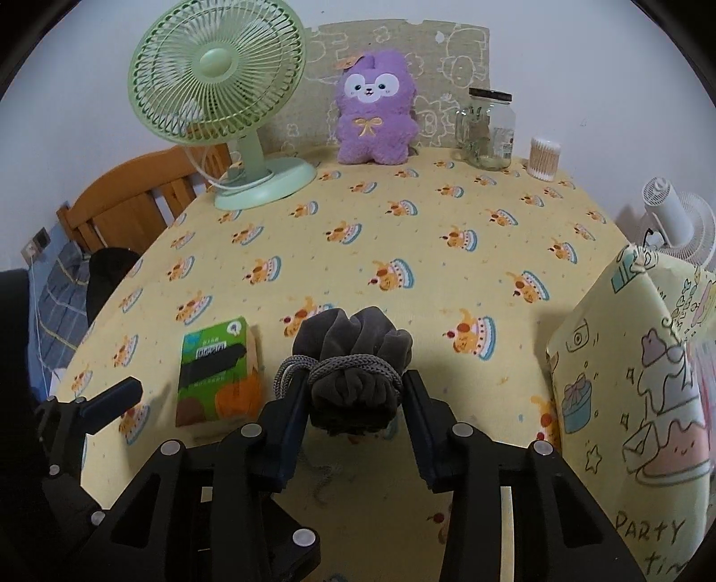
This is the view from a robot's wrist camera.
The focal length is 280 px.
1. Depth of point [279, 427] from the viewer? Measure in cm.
Roughly 7.8 centimetres
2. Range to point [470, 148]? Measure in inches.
Roughly 14.5 inches
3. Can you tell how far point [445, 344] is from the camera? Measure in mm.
Roughly 171 millimetres
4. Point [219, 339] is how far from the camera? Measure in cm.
Roughly 16.1 centimetres
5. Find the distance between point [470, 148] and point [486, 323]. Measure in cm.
Roughly 34.6 centimetres
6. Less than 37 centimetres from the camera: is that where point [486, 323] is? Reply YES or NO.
YES
